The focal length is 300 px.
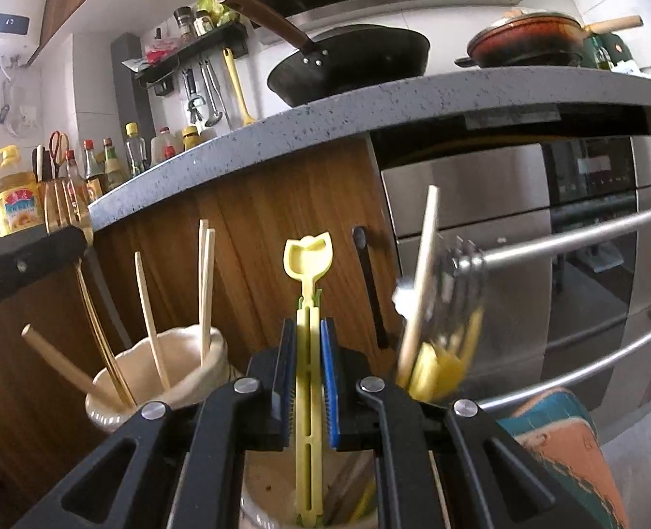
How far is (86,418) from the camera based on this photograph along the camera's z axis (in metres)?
0.307

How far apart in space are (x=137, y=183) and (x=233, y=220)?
143 millimetres

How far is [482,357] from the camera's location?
0.353 m

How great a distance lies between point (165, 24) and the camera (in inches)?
28.49

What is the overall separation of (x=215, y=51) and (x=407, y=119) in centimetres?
83.5

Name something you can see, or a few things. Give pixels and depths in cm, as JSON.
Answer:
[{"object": "yellow plastic utensil", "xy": [308, 374], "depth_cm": 10.7}]

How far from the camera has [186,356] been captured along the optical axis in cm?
14.9

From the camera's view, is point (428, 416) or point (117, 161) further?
point (117, 161)

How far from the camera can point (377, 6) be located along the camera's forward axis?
2.029 feet

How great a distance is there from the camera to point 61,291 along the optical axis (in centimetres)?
32.6

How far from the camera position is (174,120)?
85.1 cm

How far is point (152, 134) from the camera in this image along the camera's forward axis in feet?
2.823

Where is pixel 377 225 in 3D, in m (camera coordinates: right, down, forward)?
(0.056, -0.042, 0.317)

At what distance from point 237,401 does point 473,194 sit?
0.306 metres

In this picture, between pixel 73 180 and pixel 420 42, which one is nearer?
pixel 420 42

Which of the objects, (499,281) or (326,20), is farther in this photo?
(326,20)

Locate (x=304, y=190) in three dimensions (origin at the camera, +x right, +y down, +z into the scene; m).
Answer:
(-0.022, -0.081, 0.317)

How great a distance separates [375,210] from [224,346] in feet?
0.747
